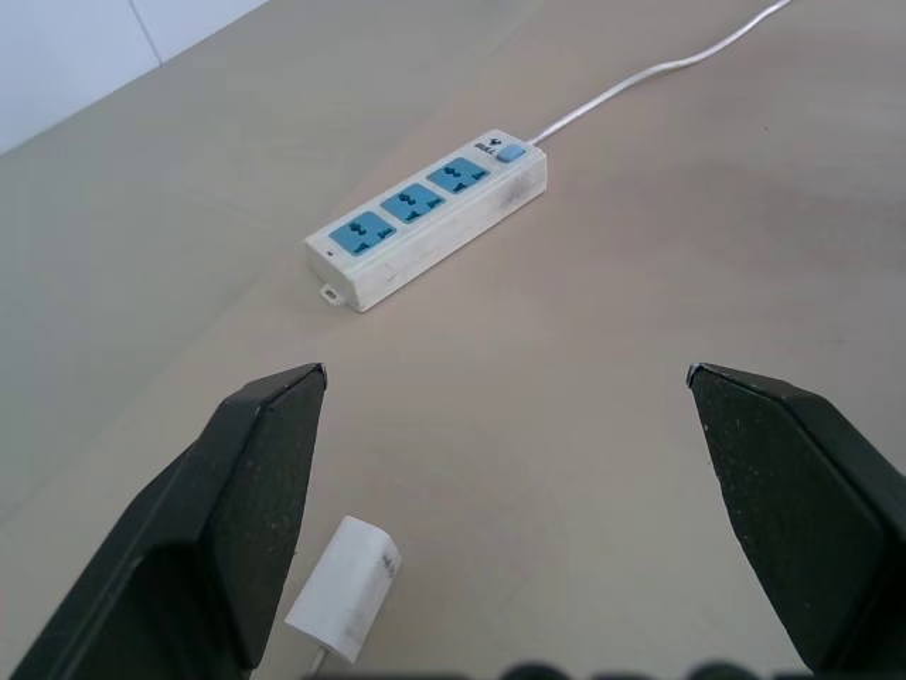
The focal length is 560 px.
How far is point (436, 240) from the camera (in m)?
0.357
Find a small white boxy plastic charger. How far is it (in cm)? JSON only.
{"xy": [334, 609], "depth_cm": 20.2}
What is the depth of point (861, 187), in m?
0.373
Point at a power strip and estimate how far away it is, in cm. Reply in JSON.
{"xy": [394, 237], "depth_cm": 34.6}
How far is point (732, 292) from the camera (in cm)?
32.5
